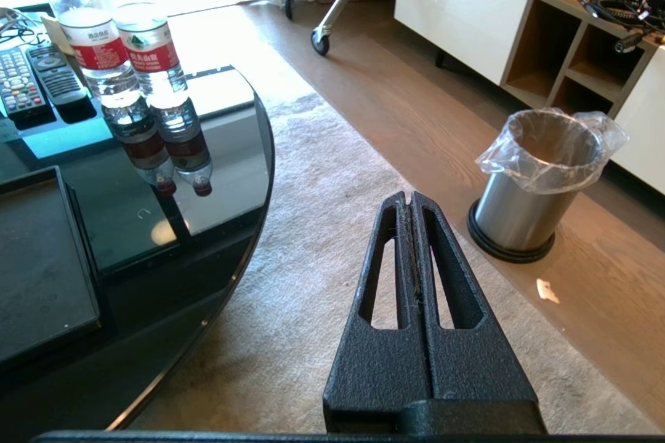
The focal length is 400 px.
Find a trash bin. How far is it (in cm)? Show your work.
Location: (568, 142)
Edge pixels: (482, 248), (578, 113)
Size in the image = sqrt((578 - 482)**2 + (248 - 113)**2) = 166 px
Physical size ~ 38.1 cm
Distance = focal length * physical size / size in the image = 400 * 38.1 / 166 = 91.8 cm
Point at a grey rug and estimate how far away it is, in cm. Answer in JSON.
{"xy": [245, 388], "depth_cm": 77.1}
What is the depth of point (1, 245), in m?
0.430
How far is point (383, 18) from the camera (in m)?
1.903
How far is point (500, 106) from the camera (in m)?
1.470
